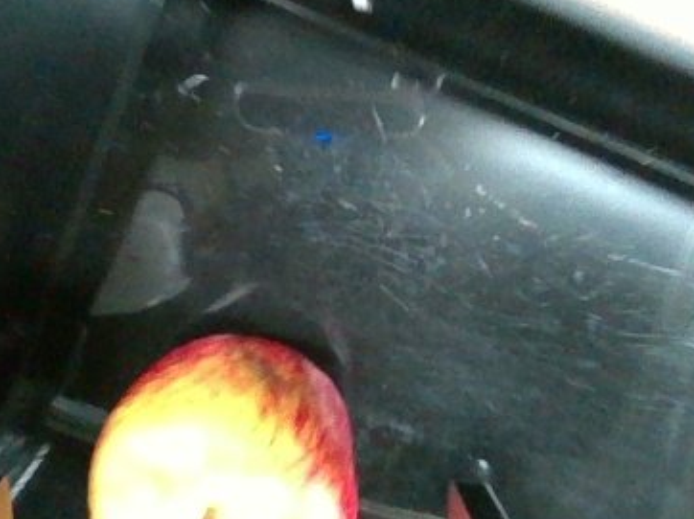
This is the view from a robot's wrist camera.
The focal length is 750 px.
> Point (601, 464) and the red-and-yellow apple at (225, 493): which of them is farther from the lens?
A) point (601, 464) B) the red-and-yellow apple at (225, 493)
A
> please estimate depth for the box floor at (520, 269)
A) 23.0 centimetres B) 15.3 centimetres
A
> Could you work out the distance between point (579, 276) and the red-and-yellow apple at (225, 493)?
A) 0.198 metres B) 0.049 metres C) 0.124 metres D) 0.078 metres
C
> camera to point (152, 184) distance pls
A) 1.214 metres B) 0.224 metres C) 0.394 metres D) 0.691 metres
B
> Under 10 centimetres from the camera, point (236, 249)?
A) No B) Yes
A
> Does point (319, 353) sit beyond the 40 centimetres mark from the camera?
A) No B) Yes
A
